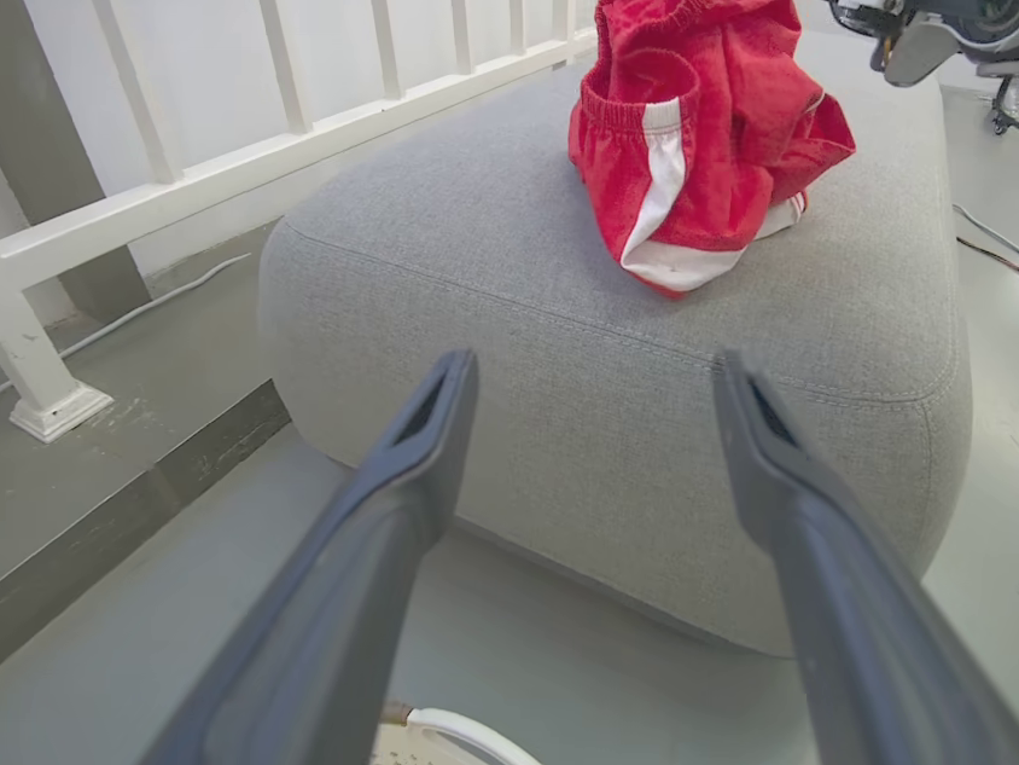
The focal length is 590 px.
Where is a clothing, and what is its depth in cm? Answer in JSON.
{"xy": [705, 127], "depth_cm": 33.4}
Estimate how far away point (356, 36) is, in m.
0.964
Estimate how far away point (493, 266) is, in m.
0.392
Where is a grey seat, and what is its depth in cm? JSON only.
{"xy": [437, 256], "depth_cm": 40.4}
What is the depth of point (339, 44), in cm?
94.4
